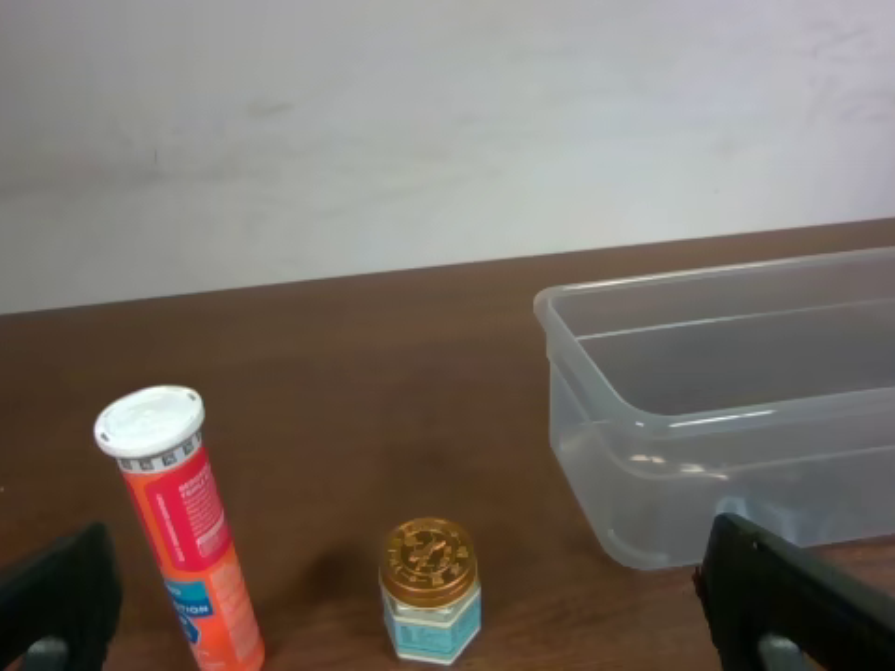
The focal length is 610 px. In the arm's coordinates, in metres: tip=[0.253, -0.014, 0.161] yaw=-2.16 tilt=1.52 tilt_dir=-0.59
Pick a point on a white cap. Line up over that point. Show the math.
White cap: at (153, 422)
Going straight down, the gripper lands: below the picture
Error right in the picture: about -0.086 m
Error up in the picture: about 0.091 m
Picture right, in the arm's axes = (cos(yaw), sin(yaw)) = (cos(-2.16), sin(-2.16)) = (-0.556, -0.831)
Picture up, in the arm's axes = (-sin(yaw), cos(yaw)) = (0.831, -0.556)
Move = error right * picture right + error up * picture up = -0.086 * (-0.556, -0.831) + 0.091 * (0.831, -0.556) = (0.123, 0.021) m
New position = tip + move = (0.253, -0.014) + (0.123, 0.021) = (0.376, 0.007) m
Distance to move = sqrt(0.123^2 + 0.021^2) = 0.125 m
Lined up to begin with (within 0.02 m)? 0.125 >= 0.02, so no
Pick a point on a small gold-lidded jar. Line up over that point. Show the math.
Small gold-lidded jar: at (429, 591)
Going straight down, the gripper lands: below the picture
Error right in the picture: about 0.000 m
Error up in the picture: about 0.090 m
Picture right, in the arm's axes = (cos(yaw), sin(yaw)) = (cos(-2.16), sin(-2.16)) = (-0.556, -0.831)
Picture up, in the arm's axes = (-sin(yaw), cos(yaw)) = (0.831, -0.556)
Move = error right * picture right + error up * picture up = 0.000 * (-0.556, -0.831) + 0.090 * (0.831, -0.556) = (0.075, -0.050) m
New position = tip + move = (0.253, -0.014) + (0.075, -0.050) = (0.328, -0.064) m
Distance to move = sqrt(0.075^2 + (-0.050)^2) = 0.090 m
Lined up to begin with (within 0.02 m)? 0.090 >= 0.02, so no
